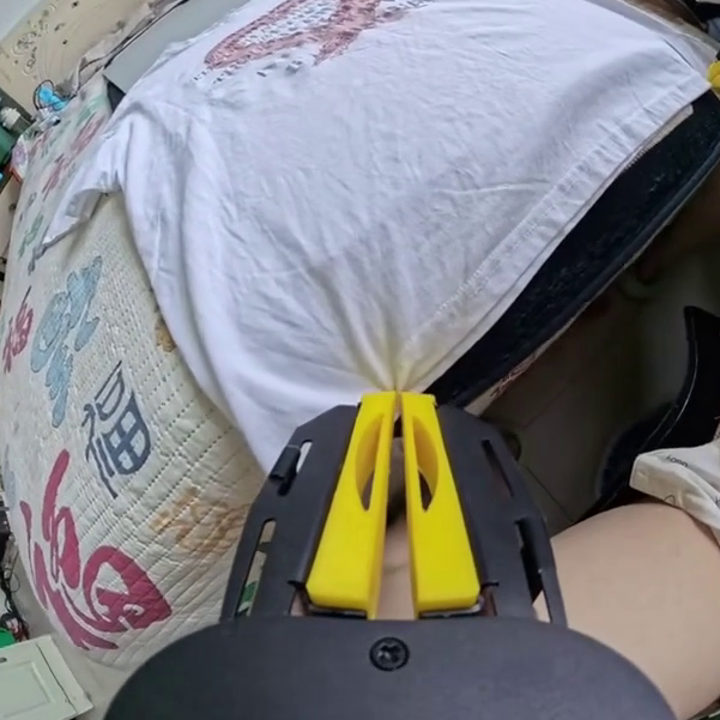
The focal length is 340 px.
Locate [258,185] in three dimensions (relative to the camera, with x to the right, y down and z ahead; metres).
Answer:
(-0.097, -0.162, 0.286)

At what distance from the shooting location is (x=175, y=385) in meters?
0.274

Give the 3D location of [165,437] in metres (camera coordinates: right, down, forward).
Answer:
(-0.173, 0.065, 0.267)

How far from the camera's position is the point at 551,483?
764 millimetres

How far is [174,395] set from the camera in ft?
0.891

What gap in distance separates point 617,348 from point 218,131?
1.030 m

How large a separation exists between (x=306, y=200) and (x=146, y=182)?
28.9 cm

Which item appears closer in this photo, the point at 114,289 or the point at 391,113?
the point at 391,113

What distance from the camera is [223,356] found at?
249mm

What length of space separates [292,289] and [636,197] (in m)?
0.318

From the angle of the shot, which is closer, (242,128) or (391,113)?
(391,113)

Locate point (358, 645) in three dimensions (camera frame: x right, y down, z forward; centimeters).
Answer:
(-0.1, 4.7, 4.4)

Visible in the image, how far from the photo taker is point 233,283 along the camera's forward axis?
26.6 cm

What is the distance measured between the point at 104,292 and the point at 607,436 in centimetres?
110.3

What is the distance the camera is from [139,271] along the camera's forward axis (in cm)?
35.2

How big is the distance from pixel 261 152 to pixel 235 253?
119 mm

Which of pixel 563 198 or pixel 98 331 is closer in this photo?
pixel 563 198

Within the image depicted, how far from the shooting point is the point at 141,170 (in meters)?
0.387

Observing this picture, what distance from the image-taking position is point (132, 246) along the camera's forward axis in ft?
1.229

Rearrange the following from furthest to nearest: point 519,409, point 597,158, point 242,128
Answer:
point 519,409 → point 242,128 → point 597,158

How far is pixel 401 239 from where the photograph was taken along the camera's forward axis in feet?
0.774

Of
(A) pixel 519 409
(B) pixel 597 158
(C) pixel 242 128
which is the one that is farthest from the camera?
(A) pixel 519 409

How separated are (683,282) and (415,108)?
0.951 meters
